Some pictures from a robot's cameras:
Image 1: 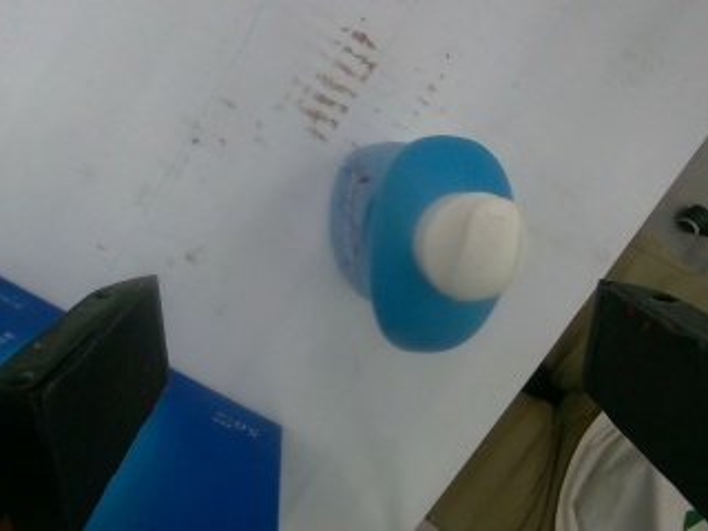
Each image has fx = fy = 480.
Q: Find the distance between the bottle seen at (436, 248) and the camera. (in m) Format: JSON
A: {"value_m": 0.151}
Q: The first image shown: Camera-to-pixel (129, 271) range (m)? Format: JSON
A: {"value_m": 0.319}
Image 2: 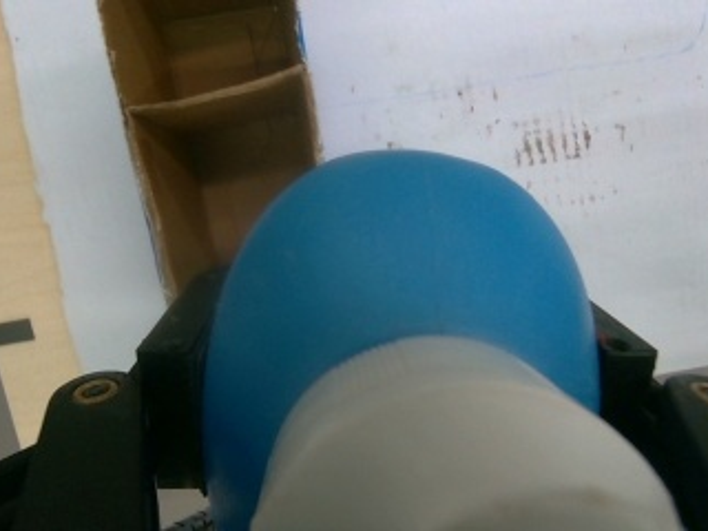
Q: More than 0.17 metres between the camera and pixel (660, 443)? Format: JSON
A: {"value": false}
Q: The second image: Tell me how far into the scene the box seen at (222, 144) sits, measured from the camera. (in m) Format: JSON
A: {"value_m": 0.408}
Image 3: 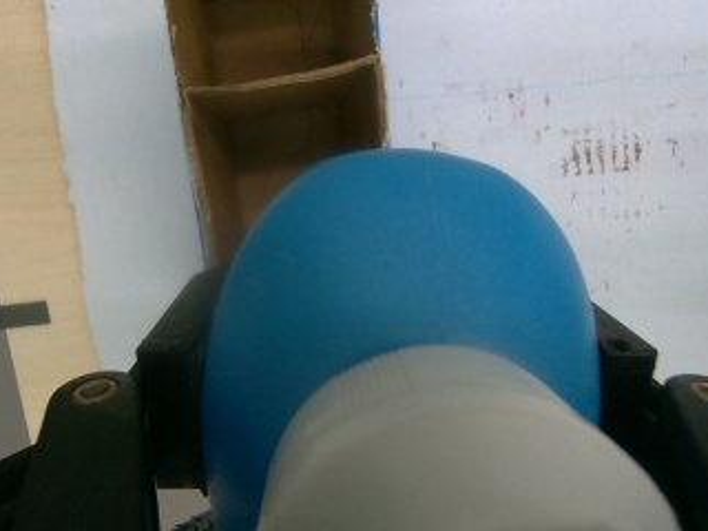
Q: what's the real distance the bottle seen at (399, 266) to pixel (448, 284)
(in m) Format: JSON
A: {"value_m": 0.008}
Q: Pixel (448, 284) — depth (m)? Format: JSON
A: {"value_m": 0.073}
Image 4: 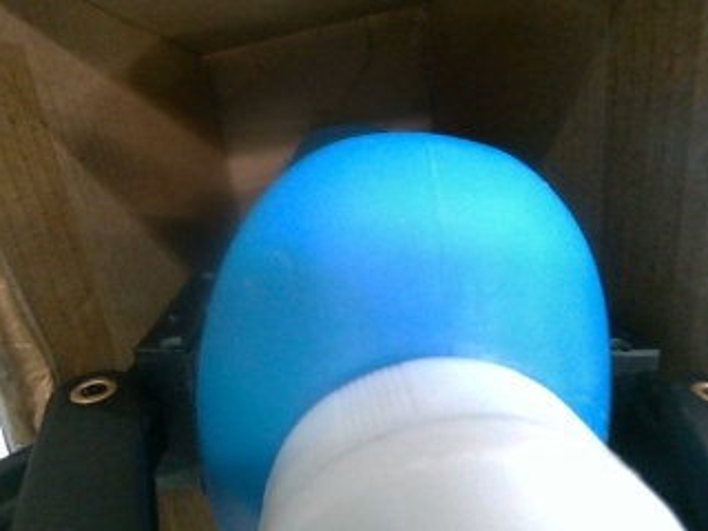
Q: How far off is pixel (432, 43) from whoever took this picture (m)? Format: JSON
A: {"value_m": 0.198}
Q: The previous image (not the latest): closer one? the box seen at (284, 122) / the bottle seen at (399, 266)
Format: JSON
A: {"value": "bottle"}
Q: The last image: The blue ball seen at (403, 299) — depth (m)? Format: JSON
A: {"value_m": 0.067}
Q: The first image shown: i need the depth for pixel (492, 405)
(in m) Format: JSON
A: {"value_m": 0.380}
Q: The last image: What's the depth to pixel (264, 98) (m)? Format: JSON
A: {"value_m": 0.207}
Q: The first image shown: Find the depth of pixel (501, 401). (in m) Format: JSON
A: {"value_m": 0.381}
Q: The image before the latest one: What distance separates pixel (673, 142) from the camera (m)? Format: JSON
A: {"value_m": 0.451}
